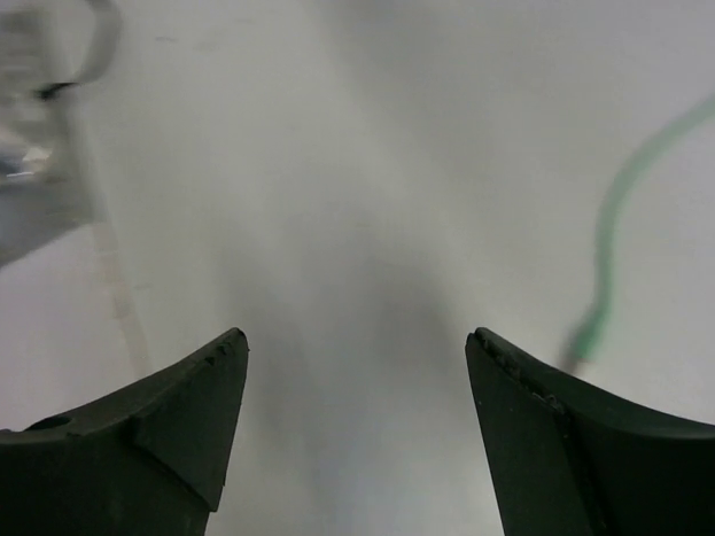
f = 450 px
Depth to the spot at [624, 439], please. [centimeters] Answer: Around 6.0 centimeters.
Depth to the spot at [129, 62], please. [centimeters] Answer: Around 33.2 centimeters.
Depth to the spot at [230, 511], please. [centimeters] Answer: Around 24.8 centimeters.
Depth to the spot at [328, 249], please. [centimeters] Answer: Around 27.0 centimeters.
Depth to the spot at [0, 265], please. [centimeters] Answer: Around 30.6 centimeters.
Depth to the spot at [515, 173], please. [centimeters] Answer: Around 25.8 centimeters.
